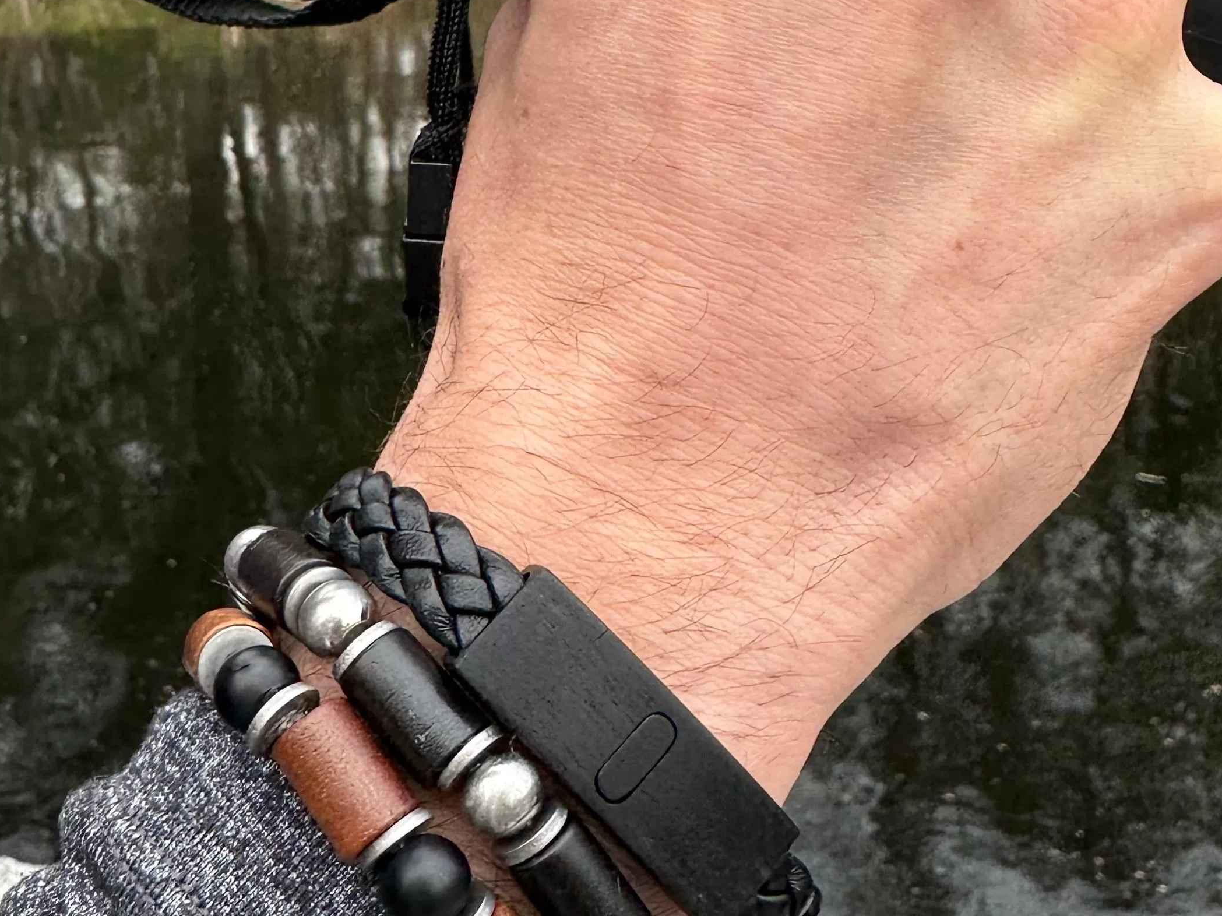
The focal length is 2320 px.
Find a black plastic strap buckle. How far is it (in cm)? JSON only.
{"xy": [628, 749], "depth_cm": 23.3}
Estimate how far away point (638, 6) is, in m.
0.255
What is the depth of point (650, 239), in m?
0.257
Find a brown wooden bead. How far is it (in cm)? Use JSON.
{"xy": [342, 776], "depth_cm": 22.9}
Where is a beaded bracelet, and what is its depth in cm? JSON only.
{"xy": [492, 799], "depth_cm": 23.1}
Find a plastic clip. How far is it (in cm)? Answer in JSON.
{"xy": [425, 236], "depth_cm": 31.4}
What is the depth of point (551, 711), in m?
0.233
